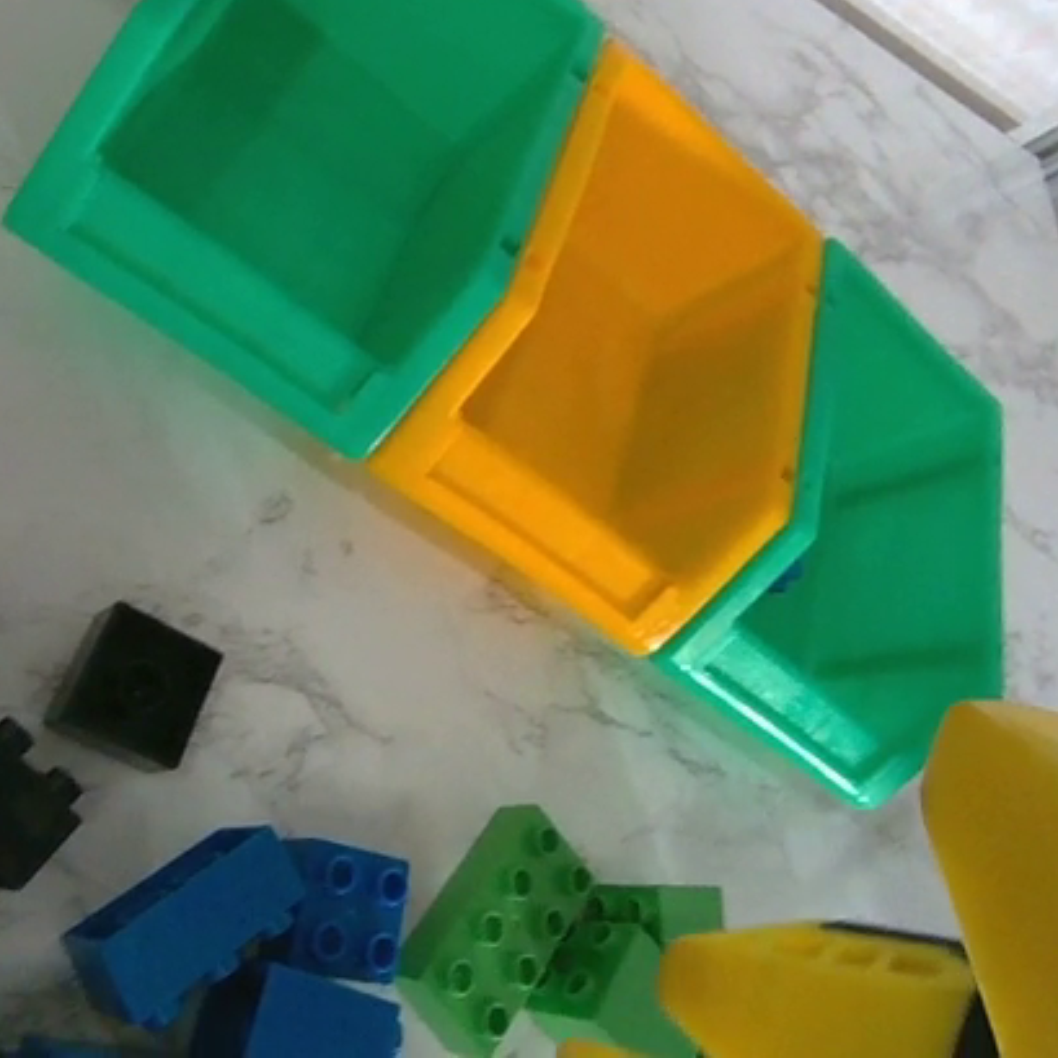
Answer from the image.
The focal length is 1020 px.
Input: Give an estimate of the overall length of the blue brick at [172, 935]. A rough figure will do.
Output: roughly 5 cm
Input: Tell me: the blue lego at [265, 1012] or the green bin at [298, 164], which is nearer the camera?
Output: the blue lego
Input: please estimate depth for the blue brick at [172, 935]
A rough figure will do.
Output: roughly 23 cm
